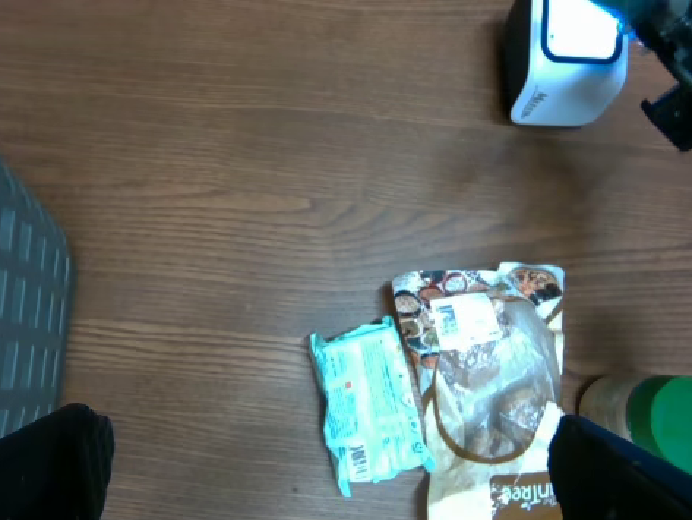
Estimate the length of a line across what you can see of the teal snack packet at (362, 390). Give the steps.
Physical size ≈ 11.4 cm
Opposite edges: (347, 333), (386, 480)
Size in the image = √((386 - 347)² + (480 - 333)²) = 152 px
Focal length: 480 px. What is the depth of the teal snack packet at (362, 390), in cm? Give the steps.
Distance = focal length × physical size / size in the image = 480 × 11.4 / 152 = 36.0 cm
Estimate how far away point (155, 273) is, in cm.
39.9
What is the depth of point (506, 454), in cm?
35.3
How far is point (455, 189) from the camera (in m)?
0.439
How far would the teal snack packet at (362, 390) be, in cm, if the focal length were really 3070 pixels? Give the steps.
Distance = focal length × physical size / size in the image = 3070 × 11.4 / 152 = 230.2 cm
